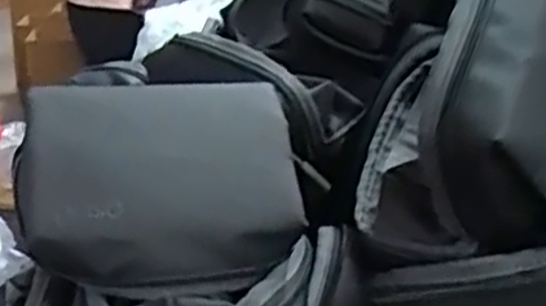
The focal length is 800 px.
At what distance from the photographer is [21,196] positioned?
442 millimetres

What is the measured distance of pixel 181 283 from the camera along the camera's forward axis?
0.441 meters

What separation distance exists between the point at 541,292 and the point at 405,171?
86 mm

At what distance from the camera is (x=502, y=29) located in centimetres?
40.2

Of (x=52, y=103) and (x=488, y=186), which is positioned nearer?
(x=488, y=186)

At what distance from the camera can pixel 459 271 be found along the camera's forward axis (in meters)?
0.413

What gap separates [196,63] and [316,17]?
0.124m

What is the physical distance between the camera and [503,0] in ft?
1.320

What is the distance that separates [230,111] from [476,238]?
15.7cm

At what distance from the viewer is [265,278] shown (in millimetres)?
456

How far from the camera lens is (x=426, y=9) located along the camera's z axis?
69.6 centimetres

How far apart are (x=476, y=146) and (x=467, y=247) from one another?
64 millimetres

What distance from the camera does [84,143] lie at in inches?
17.74

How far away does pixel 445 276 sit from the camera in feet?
1.369

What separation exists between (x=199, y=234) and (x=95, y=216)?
0.195 ft

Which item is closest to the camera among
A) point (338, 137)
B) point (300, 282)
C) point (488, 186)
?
point (488, 186)

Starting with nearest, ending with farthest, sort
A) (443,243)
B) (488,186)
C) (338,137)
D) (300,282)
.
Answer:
(488,186) < (443,243) < (300,282) < (338,137)

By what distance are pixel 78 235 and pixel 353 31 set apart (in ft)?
1.198

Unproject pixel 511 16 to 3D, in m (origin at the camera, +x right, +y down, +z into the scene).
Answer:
(0.111, -0.064, 0.400)

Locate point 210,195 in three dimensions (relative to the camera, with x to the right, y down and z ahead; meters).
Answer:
(-0.035, 0.024, 0.450)

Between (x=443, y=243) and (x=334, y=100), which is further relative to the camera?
(x=334, y=100)

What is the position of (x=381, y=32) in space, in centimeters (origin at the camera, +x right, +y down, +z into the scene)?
(9.0, -10.2, 70.7)

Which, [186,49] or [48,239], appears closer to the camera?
[48,239]
